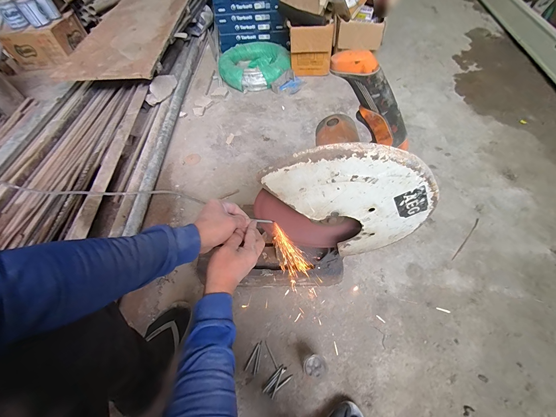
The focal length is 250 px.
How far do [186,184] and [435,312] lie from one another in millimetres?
987

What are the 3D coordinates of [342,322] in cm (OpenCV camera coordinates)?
(18.8, 33.3, 72.5)

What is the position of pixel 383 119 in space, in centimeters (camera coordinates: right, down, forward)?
(16.3, -13.8, 38.6)

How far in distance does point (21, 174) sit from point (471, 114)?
1.993m

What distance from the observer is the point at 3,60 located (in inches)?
66.88

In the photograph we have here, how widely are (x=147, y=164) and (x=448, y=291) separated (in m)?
1.180

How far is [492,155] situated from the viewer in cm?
104.8

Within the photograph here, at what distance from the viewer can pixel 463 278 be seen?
30.63 inches

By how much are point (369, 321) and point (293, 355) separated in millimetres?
238

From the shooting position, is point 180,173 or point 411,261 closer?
point 411,261

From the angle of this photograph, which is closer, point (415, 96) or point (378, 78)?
point (378, 78)

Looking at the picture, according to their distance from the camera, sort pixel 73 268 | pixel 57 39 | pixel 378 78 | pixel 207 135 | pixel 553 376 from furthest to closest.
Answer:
pixel 57 39
pixel 207 135
pixel 553 376
pixel 378 78
pixel 73 268

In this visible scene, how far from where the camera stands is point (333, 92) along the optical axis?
53.62 inches

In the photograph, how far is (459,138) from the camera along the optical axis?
111.5 cm

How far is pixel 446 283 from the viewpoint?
0.772 metres

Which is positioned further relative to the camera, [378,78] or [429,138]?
[429,138]

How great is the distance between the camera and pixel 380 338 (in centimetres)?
69.9

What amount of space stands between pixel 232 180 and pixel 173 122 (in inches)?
19.28

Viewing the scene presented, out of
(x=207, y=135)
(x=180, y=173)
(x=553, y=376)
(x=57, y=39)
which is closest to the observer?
(x=553, y=376)

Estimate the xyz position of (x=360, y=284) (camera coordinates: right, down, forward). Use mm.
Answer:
(257, 239, 784)

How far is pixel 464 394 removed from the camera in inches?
24.44

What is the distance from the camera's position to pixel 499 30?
1673 millimetres

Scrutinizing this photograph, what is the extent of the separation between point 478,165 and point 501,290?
52.4cm
